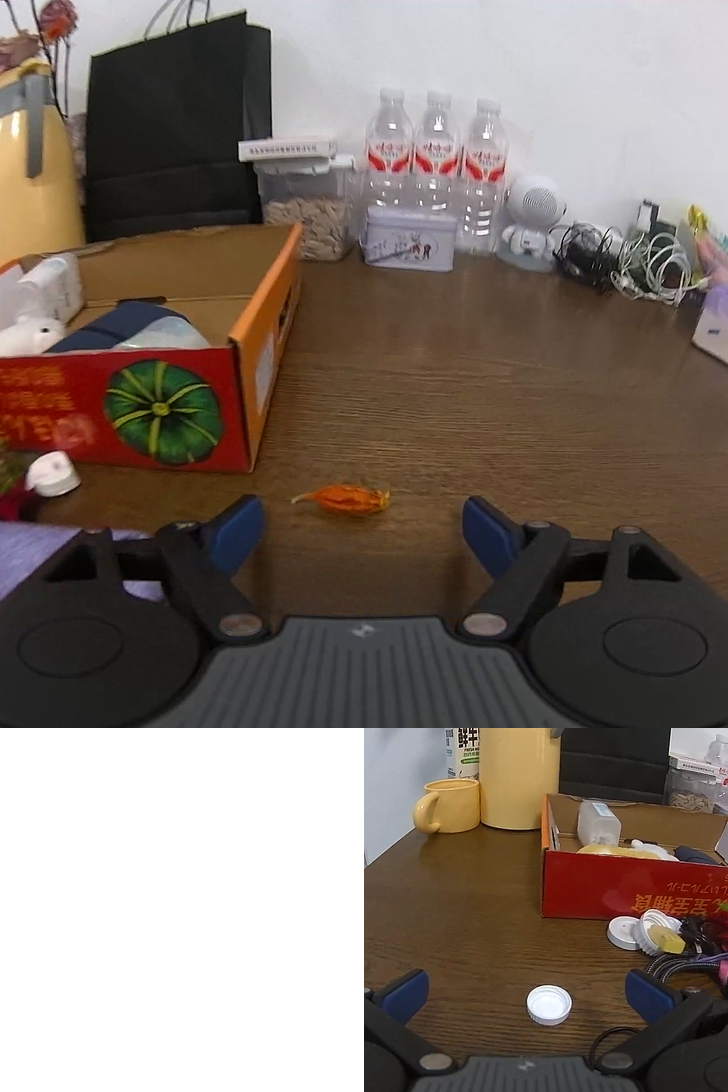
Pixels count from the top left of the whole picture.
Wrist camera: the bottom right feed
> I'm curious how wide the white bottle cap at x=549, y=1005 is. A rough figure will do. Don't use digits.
three centimetres
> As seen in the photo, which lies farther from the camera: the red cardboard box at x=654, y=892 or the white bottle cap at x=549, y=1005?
the red cardboard box
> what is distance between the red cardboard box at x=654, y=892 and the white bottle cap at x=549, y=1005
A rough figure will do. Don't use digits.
fifteen centimetres
